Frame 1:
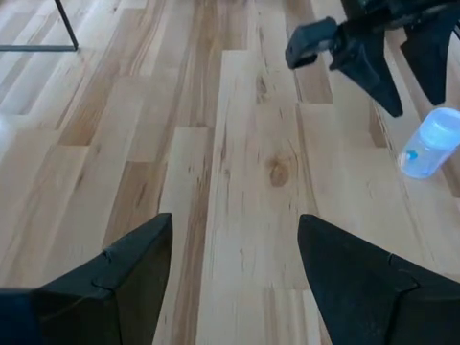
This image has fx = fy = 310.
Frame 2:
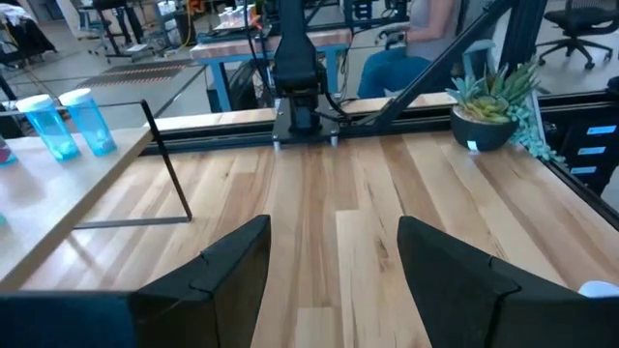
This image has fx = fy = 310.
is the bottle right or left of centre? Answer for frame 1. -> right
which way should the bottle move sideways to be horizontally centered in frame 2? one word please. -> right
